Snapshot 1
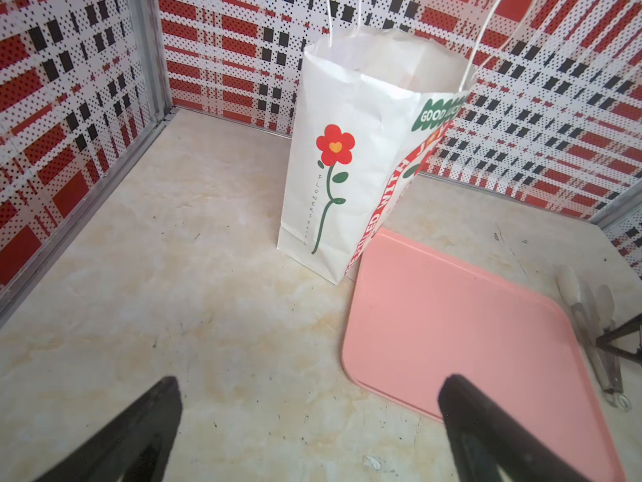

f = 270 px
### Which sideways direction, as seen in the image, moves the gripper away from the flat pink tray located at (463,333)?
Left

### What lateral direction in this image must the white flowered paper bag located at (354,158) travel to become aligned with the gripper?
Left

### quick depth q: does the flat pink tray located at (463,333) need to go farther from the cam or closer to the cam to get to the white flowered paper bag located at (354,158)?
Closer

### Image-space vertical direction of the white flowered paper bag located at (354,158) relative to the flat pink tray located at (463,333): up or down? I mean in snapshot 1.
Up

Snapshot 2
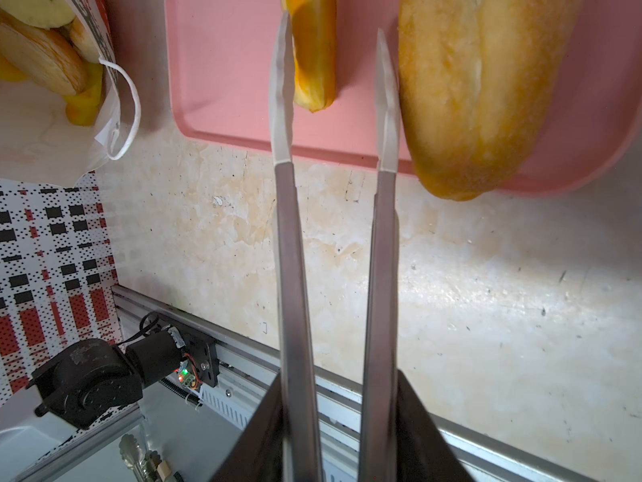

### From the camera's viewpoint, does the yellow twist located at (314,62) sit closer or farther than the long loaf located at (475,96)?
Farther

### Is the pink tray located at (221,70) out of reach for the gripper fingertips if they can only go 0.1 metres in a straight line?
Yes

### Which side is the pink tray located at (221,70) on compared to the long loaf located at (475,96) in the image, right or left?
Left

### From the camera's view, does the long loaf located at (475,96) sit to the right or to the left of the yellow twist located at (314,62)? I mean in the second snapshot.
Right

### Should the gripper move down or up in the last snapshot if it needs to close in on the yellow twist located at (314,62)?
Up

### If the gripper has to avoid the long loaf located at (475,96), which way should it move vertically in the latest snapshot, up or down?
Down

